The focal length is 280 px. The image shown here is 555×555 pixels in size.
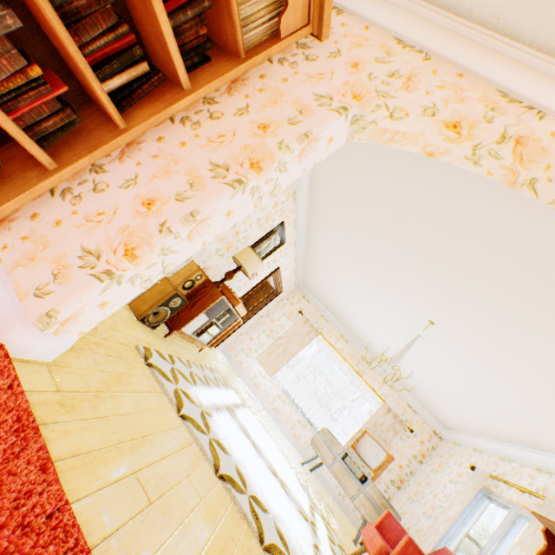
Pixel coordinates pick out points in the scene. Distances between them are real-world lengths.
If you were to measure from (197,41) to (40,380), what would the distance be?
1.95 m

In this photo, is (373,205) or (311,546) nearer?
(311,546)

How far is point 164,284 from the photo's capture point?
351 cm

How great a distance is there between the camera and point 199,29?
148cm

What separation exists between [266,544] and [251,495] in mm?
429

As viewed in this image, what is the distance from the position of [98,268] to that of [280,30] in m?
1.74

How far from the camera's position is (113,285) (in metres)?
1.42

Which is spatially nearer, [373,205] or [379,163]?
[379,163]

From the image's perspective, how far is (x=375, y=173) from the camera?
326 cm

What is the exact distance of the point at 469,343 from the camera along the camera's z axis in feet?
13.0

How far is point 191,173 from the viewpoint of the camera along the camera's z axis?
1.58 metres

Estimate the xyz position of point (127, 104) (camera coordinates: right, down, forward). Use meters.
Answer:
(-0.82, -0.94, 1.51)

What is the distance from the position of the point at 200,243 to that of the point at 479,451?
273 inches

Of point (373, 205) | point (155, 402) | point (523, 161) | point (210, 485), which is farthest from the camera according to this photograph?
point (373, 205)

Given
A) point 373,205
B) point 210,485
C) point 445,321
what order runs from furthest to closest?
point 445,321 > point 373,205 > point 210,485

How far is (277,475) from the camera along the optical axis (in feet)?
12.0

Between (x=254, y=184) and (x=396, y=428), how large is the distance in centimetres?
763

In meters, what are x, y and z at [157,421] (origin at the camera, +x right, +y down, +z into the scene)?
(-0.88, 1.05, 2.03)

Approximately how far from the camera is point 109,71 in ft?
4.46

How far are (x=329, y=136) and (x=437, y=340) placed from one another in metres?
4.13

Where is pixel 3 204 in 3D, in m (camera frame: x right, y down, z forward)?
(-1.34, -0.36, 1.35)

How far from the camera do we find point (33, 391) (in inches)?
49.4

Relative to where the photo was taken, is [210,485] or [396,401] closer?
[210,485]
